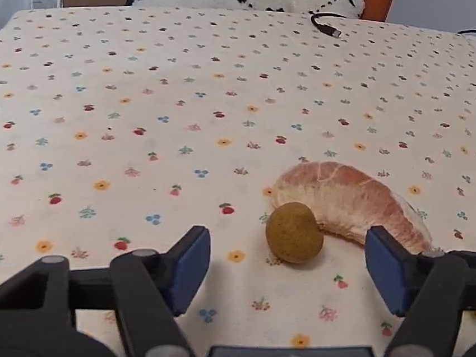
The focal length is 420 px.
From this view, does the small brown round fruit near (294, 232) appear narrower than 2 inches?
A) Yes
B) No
A
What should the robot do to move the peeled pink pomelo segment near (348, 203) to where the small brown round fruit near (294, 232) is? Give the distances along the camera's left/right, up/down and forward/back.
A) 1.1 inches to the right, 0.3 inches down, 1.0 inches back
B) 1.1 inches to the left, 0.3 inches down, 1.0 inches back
B
